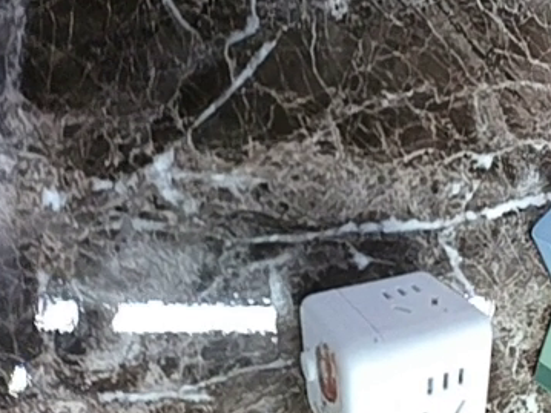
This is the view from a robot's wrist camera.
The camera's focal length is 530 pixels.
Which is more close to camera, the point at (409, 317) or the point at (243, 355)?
point at (409, 317)
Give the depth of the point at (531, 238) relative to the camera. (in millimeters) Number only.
237
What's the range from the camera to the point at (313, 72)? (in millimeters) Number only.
195
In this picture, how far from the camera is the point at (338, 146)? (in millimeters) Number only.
204
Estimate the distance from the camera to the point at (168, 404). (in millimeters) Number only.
211
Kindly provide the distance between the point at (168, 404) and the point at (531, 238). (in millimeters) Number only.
186
